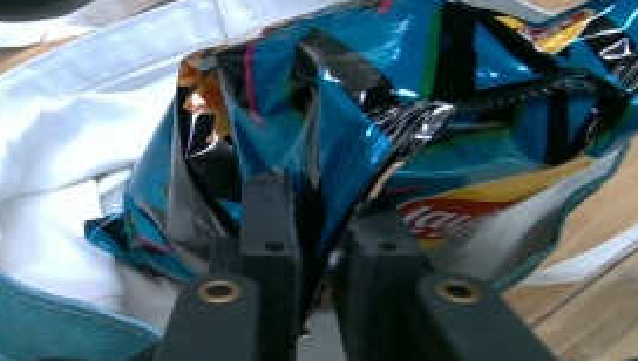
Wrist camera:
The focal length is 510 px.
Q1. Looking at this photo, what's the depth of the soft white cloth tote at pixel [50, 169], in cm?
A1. around 25.0 centimetres

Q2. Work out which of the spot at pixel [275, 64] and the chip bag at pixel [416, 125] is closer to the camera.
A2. the chip bag at pixel [416, 125]

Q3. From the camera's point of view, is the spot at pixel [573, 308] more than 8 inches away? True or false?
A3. true

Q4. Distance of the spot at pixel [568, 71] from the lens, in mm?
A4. around 105 millimetres

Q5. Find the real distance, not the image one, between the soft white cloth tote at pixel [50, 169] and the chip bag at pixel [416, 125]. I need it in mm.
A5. around 220 millimetres

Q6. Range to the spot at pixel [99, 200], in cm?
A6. around 25.6 centimetres

